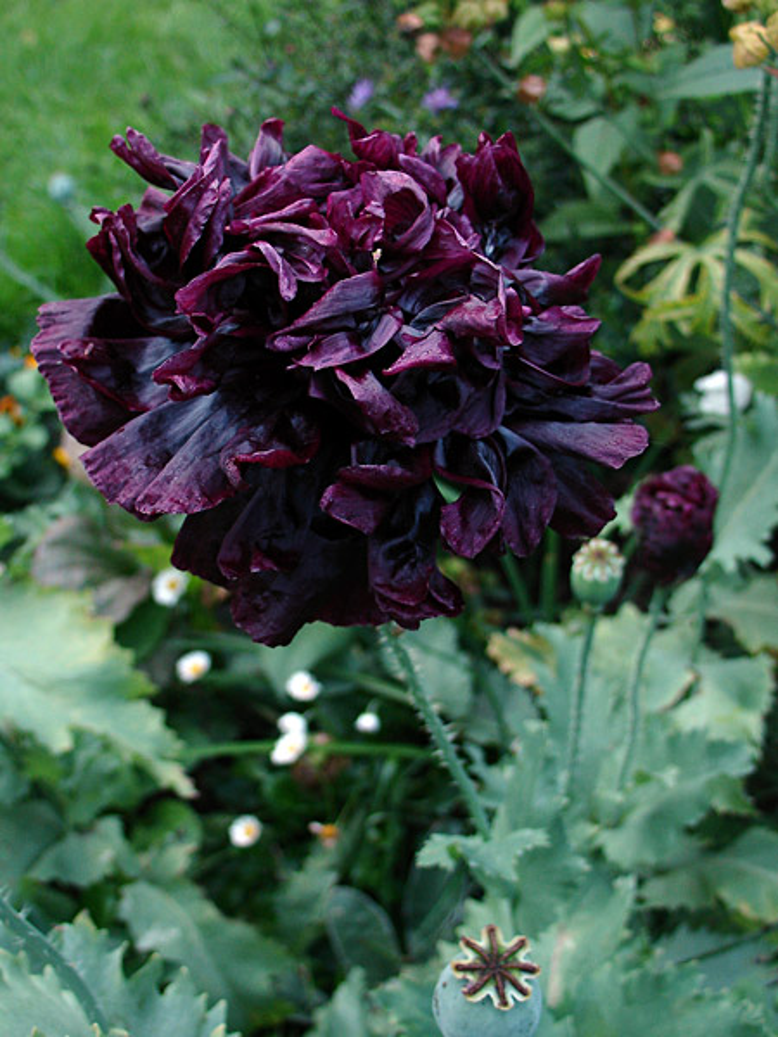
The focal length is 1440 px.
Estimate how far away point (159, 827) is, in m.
0.47
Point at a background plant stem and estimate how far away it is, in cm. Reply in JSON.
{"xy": [637, 683], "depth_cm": 37.4}
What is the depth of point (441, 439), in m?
0.28
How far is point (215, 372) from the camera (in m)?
0.27
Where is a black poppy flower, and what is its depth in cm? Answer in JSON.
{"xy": [339, 372], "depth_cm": 26.4}
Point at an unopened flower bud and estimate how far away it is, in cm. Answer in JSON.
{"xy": [675, 522], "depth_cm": 36.3}
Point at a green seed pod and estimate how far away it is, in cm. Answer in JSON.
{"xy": [597, 572], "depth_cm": 35.2}
